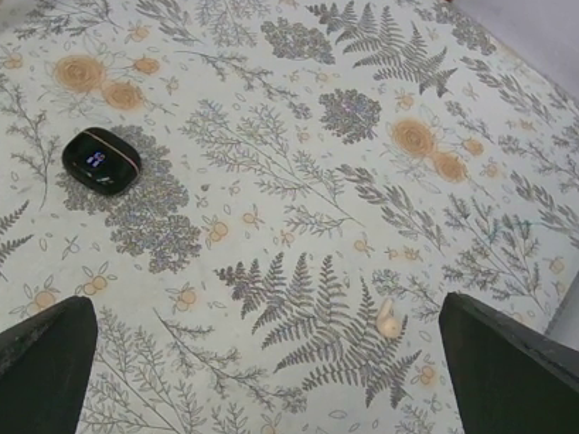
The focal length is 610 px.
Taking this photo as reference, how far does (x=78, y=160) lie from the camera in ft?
1.420

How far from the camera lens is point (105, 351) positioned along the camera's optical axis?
390mm

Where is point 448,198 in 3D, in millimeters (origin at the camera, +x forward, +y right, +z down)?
(521, 133, -15)

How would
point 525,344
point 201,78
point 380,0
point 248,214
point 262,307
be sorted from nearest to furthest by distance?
point 525,344
point 262,307
point 248,214
point 201,78
point 380,0

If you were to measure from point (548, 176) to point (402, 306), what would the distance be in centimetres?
20.9

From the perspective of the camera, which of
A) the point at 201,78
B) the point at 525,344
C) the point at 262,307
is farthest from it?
the point at 201,78

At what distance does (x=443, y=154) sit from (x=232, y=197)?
0.197m

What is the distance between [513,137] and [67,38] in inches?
15.99

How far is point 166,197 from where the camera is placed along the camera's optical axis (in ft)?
1.503

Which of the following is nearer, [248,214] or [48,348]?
[48,348]

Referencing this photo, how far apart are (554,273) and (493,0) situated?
30.7 centimetres

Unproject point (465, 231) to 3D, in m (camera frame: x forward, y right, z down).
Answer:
(0.508, 0.144, 0.012)

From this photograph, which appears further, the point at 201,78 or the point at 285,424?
the point at 201,78

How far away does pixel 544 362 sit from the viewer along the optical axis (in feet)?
0.323

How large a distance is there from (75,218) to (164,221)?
0.206 ft

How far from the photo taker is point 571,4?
599mm

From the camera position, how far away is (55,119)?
46.8 centimetres

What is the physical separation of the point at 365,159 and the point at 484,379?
1.345 feet

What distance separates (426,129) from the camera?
55.5 cm

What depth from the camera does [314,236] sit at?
1.544ft

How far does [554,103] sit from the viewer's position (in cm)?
61.4

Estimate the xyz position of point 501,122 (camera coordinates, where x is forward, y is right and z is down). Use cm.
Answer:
(58.3, 19.9, -8.9)

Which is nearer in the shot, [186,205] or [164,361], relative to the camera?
[164,361]
